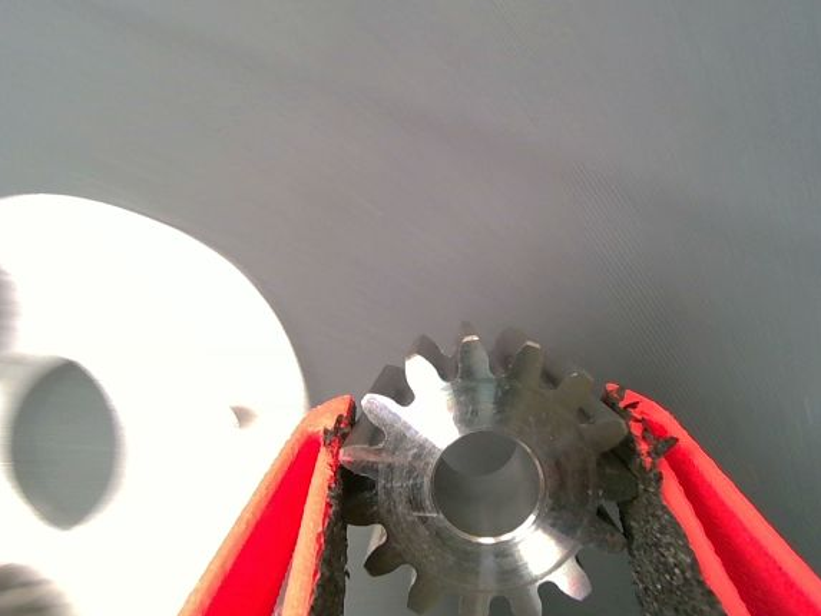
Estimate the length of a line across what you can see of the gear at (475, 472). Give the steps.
Real size ≈ 3.9 cm
Edges: (354, 472), (626, 472)
Apparent size = 626 - 354 = 272 px
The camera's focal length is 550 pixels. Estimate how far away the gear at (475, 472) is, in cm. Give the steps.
Distance from the camera = focal length * real size / apparent size = 550 * 3.9 / 272 = 7.9 cm
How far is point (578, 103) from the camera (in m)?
0.155
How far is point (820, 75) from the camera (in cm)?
15.4
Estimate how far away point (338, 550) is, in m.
0.071
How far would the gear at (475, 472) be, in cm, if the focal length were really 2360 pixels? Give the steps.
Distance from the camera = focal length * real size / apparent size = 2360 * 3.9 / 272 = 33.8 cm
